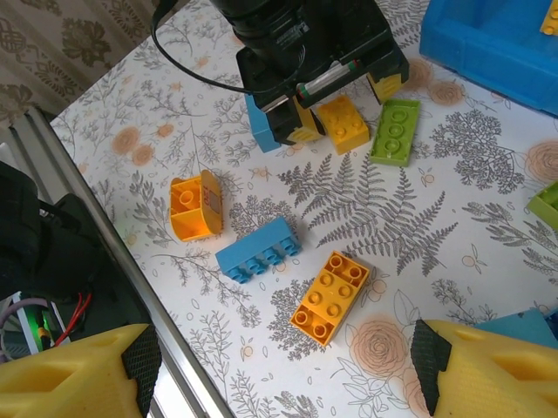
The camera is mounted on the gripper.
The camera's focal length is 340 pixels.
- Sideways and up-down adjustment to point the claw at the blue brick at (260, 128)? Measure in cm. Reply in plain English.
- Correction is 1.9 cm left and 0.6 cm up.
- left or right of the jaws: the blue lego at (247, 257)
Reply in plain English.
- Left!
- How far must you still advance to be level with the blue brick at (260, 128)? Measure in cm. Reply in plain English.
- About 24.9 cm, forward only.
- Is the green lego at (392, 144) positioned less than 10 cm from the arm's fingertips?
- No
